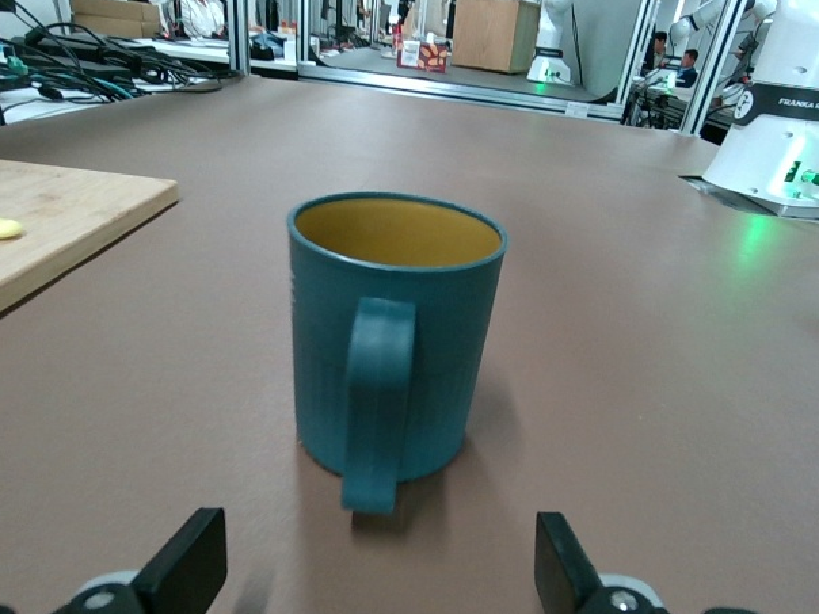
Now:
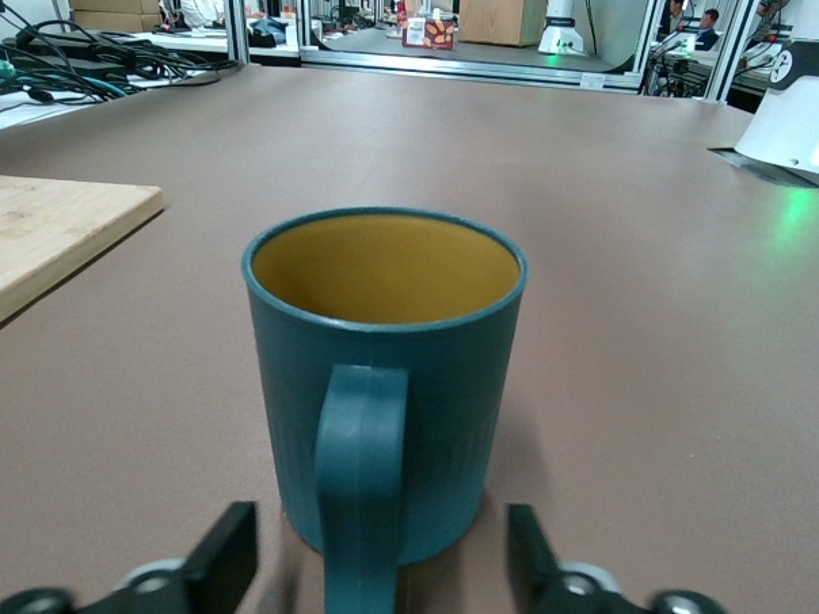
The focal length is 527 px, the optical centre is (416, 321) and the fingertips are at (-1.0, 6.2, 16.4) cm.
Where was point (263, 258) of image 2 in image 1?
[302, 221]
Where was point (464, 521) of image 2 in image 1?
[449, 451]
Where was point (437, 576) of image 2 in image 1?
[426, 492]
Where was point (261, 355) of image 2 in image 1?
[296, 297]
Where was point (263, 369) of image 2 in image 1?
[297, 309]
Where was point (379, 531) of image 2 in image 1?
[390, 421]
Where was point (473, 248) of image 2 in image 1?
[465, 225]
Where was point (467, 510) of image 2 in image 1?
[452, 442]
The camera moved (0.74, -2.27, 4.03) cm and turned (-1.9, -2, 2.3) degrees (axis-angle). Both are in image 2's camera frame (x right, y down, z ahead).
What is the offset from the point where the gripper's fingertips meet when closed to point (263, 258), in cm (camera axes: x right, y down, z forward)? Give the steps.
Same point in image 1: (302, 221)
Lens distortion: small
Without the rotation = (302, 221) rotated by (1.9, 2, -2.3) degrees = (316, 208)
Parallax in x = 316 - 263 = 53 px
Pixels from centre = 316 - 416 = -100 px
Depth = (focal length · move right - pixels from centre · move ahead) / parallax = (527 · 0.74 - (-100) · 4.03) / 53 = (389.98 - (-403)) / 53 = 792.98 / 53 = 15.0 cm
Right of the camera = (x - centre x) · depth / focal length = (263 - 416) · 15.0 / 527 = -4.4 cm
Down from the camera = (y - centre y) · depth / focal length = (258 - 321) · 15.0 / 527 = -1.8 cm
Offset = (right, down, depth) - fingertips = (-4.4, -1.8, 15.0) - (-1.0, 6.2, 16.4) = (-3.4, -8.0, -1.4) cm
Between the fingers? no
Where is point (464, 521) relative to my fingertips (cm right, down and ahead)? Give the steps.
Same point in image 1: (449, 451)
Lens distortion: small
Without the rotation = (449, 451) rotated by (1.9, 2, -2.3) degrees = (472, 431)
Parallax in y = 431 - 521 = -90 px
Pixels from centre = 431 - 321 = 110 px
Depth = (focal length · move down - pixels from centre · move ahead) / parallax = (527 · (-2.27) - 110 · 4.03) / (-90) = (-1196.29 - 443.3) / (-90) = -1639.59 / (-90) = 18.2 cm
Right of the camera = (x - centre x) · depth / focal length = (464 - 416) · 18.2 / 527 = 1.7 cm
Down from the camera = (y - centre y) · depth / focal length = (521 - 321) · 18.2 / 527 = 6.9 cm
Offset = (right, down, depth) - fingertips = (1.7, 6.9, 18.2) - (-1.0, 6.2, 16.4) = (2.7, 0.7, 1.8) cm
Between the fingers? no
